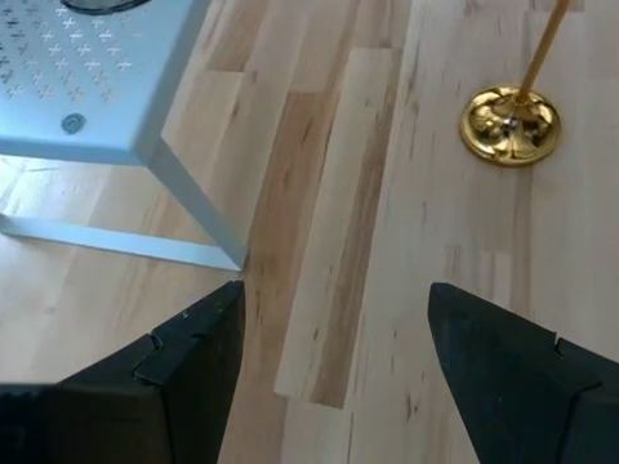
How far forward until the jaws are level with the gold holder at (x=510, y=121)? Roughly 0.196 metres.
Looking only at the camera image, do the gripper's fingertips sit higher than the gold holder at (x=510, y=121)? No.
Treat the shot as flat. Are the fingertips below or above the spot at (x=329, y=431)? The fingertips appear above the spot at (x=329, y=431) in the shot.
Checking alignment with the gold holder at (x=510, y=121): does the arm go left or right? The gold holder at (x=510, y=121)? right.
